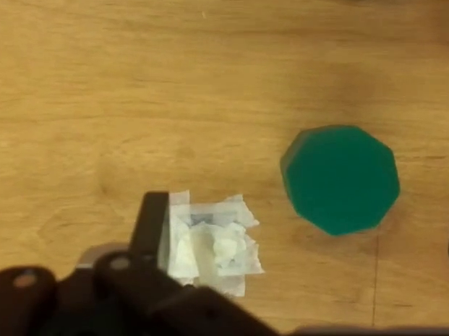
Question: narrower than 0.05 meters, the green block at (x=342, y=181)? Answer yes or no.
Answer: yes

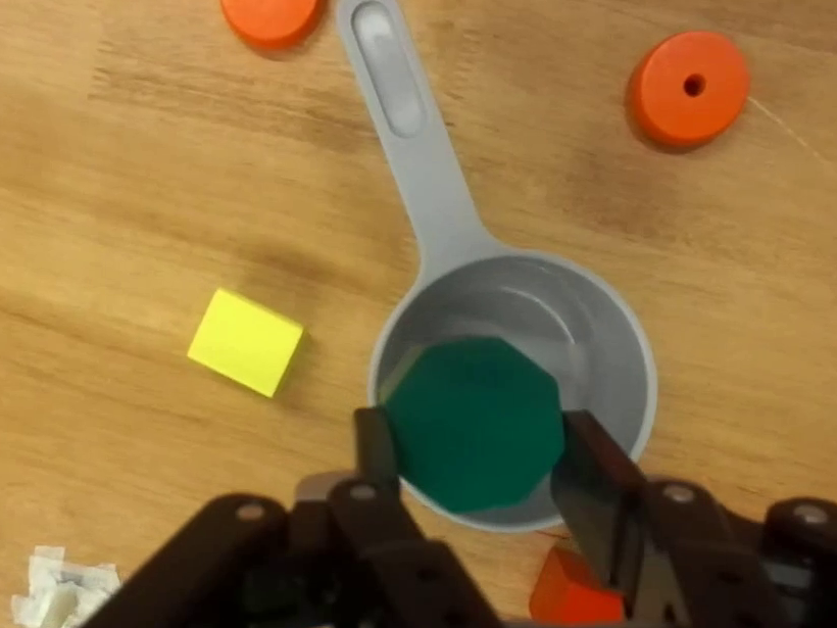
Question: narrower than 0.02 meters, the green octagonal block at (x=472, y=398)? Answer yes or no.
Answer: no

